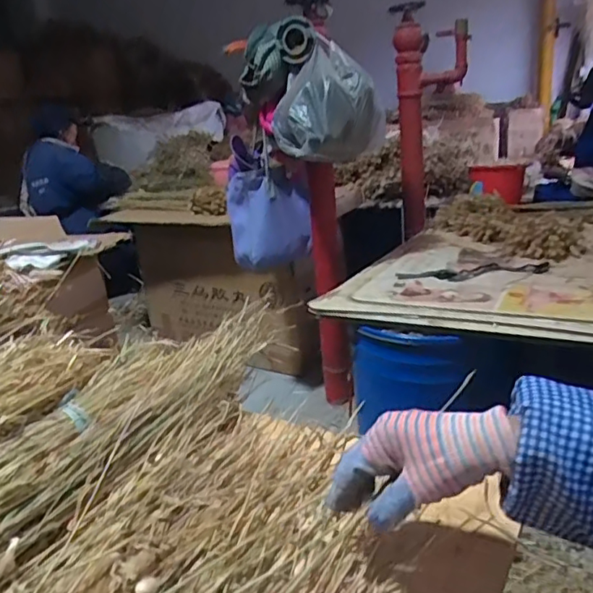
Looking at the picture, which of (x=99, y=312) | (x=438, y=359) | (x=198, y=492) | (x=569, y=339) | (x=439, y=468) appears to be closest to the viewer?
(x=439, y=468)

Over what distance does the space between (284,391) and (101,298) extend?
0.70 metres

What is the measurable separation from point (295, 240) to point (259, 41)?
0.56m

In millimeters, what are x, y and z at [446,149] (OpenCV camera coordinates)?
(710, -696, 2695)

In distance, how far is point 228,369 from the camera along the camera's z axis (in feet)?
2.36

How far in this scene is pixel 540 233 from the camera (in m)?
1.48

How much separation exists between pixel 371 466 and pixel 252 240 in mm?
1238

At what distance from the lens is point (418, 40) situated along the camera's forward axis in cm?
180.0

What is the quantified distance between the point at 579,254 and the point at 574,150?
1.18 meters

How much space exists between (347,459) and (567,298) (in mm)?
887

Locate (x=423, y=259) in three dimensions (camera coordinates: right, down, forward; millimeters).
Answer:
(348, -102, 1564)

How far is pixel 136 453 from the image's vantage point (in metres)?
0.57

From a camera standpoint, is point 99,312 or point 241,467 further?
point 99,312

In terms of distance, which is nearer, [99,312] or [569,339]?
[569,339]

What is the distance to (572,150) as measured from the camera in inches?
95.16

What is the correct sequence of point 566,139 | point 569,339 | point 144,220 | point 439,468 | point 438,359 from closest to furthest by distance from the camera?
point 439,468, point 569,339, point 438,359, point 144,220, point 566,139

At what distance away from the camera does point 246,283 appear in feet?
6.86

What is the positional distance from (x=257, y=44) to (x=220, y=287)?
2.904 feet

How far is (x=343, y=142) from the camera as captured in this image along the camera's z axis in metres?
1.44

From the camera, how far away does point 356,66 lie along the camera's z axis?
1.43 m

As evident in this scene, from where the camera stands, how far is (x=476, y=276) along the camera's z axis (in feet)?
4.49

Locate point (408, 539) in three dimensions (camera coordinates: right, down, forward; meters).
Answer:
(0.100, 0.217, 0.507)
